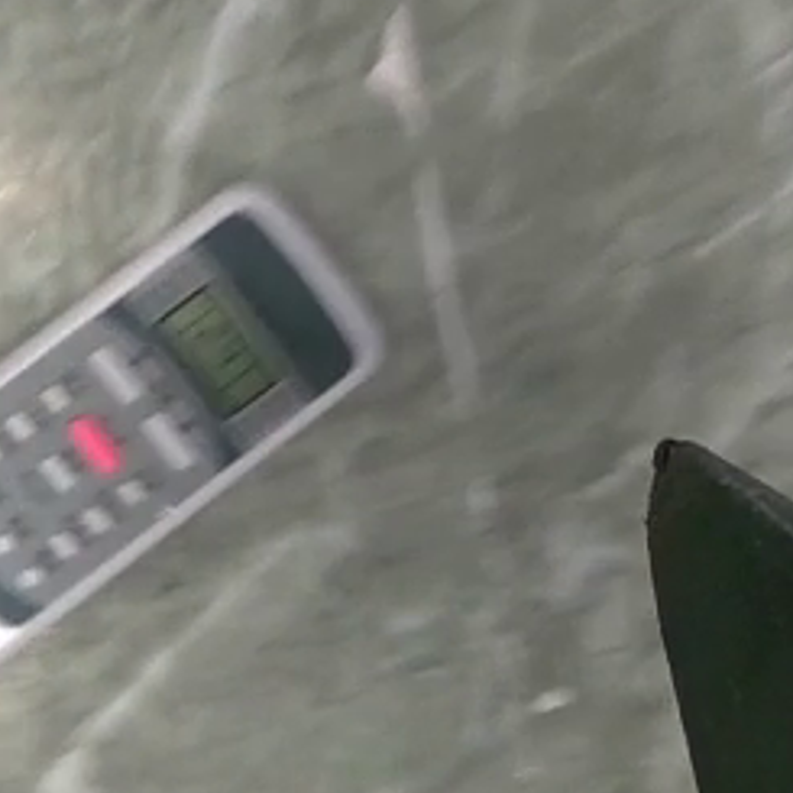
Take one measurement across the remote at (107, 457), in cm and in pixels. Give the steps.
Physical span ≈ 5.2 cm
Edges: (24, 348), (166, 533)
Span in the image = √((166 - 24)² + (533 - 348)²) = 233 px
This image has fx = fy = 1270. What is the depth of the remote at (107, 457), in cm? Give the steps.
Distance from the camera = focal length × physical span / span in the image = 1270 × 5.2 / 233 = 28.3 cm
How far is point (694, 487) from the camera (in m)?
0.134
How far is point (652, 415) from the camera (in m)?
0.318
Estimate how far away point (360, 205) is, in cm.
30.3
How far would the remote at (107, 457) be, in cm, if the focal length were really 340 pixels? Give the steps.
Distance from the camera = focal length × physical span / span in the image = 340 × 5.2 / 233 = 7.6 cm
